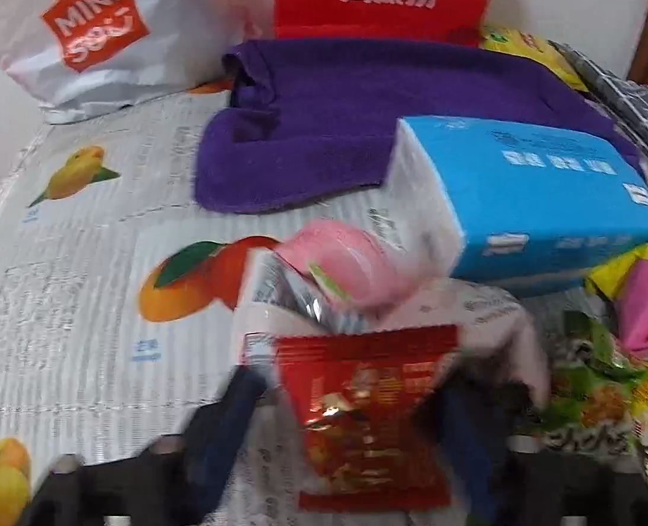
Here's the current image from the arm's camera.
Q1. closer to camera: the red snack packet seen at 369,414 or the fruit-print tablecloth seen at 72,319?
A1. the red snack packet

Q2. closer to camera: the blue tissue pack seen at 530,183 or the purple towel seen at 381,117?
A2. the blue tissue pack

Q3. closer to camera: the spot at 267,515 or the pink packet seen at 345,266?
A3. the spot at 267,515

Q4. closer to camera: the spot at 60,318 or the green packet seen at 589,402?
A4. the green packet seen at 589,402

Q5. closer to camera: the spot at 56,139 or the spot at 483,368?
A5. the spot at 483,368

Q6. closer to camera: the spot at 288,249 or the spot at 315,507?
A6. the spot at 315,507

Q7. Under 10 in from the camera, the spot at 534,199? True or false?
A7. true

